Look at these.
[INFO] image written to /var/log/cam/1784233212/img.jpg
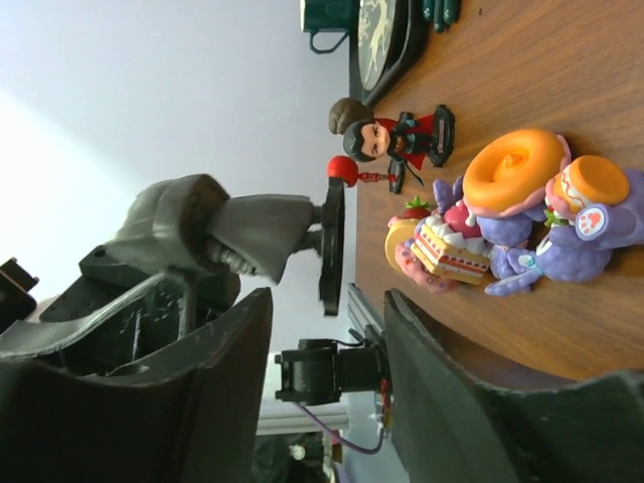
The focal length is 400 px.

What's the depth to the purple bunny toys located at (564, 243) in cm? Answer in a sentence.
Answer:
Its depth is about 16.9 cm.
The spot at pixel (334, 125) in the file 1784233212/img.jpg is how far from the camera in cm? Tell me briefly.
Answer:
Close to 47.0 cm.
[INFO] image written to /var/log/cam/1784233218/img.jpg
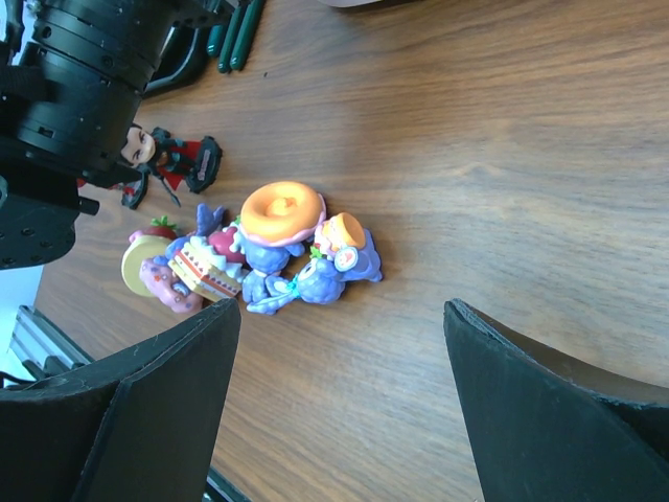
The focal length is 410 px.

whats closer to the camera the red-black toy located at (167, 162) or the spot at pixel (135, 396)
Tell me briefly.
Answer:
The spot at pixel (135, 396).
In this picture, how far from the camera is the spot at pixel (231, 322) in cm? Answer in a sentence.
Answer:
I'd say 14.0 cm.
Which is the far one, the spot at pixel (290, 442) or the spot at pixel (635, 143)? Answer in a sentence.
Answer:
That would be the spot at pixel (290, 442).
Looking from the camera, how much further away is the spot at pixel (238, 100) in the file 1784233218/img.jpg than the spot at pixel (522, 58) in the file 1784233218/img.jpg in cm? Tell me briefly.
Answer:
Close to 16.8 cm.
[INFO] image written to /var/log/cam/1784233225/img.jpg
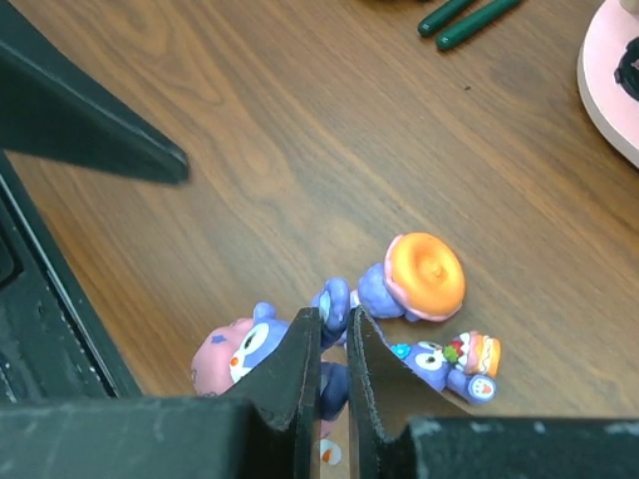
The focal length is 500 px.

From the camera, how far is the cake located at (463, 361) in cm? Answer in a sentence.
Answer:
The cake located at (463, 361) sits about 28.6 cm away.
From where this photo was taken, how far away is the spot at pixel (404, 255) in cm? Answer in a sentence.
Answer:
It's roughly 30.7 cm from the lens.
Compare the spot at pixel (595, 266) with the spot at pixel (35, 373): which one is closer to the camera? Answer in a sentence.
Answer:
The spot at pixel (595, 266) is the nearer one.
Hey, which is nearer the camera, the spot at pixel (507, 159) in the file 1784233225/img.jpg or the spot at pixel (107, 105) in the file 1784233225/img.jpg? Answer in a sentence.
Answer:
The spot at pixel (107, 105) in the file 1784233225/img.jpg sits closer.
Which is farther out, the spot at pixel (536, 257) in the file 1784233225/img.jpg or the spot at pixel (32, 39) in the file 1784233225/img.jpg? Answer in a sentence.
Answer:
I'd go with the spot at pixel (536, 257) in the file 1784233225/img.jpg.
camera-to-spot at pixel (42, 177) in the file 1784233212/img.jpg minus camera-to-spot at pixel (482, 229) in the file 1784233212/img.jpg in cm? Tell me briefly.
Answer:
49.6 cm behind.
